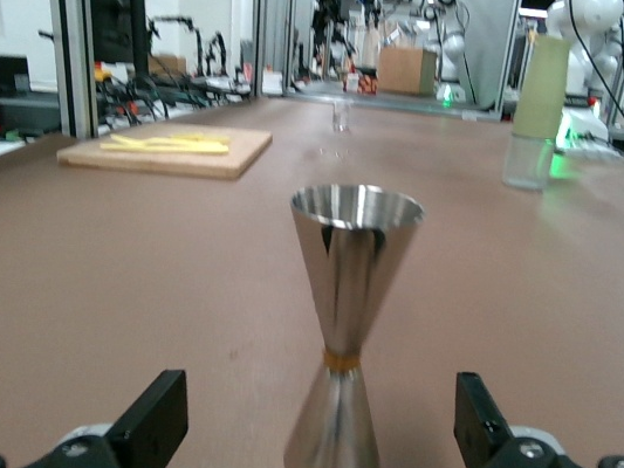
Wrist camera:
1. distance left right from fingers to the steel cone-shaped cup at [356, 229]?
Right by 1.2 cm.
